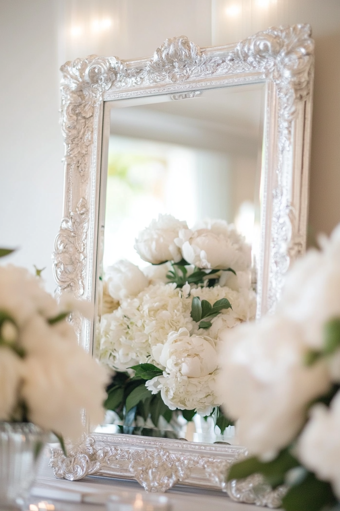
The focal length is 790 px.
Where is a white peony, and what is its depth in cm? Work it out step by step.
Position in the image: (268, 382)
Edge pixels: (267, 318), (270, 454)
Apparent size = sqrt((270 - 267)^2 + (454 - 318)^2) = 136 px
Real size: about 15.3 cm
Distance = focal length * real size / apparent size = 790 * 15.3 / 136 = 88.9 cm
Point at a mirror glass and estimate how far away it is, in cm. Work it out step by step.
Position in the image: (183, 187)
Edge pixels: (142, 432), (195, 92)
Apparent size = sqrt((195 - 142)^2 + (432 - 92)^2) = 344 px
Real size: about 57.3 cm
Distance = focal length * real size / apparent size = 790 * 57.3 / 344 = 131.6 cm
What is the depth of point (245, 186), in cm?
128.2
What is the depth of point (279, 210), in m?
1.241
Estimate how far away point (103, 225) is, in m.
1.366
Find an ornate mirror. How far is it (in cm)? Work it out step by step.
Position in the image: (183, 175)
Edge pixels: (126, 475), (211, 50)
Apparent size = sqrt((211 - 126)^2 + (475 - 50)^2) = 433 px
Real size: about 71.6 cm
Distance = focal length * real size / apparent size = 790 * 71.6 / 433 = 130.6 cm
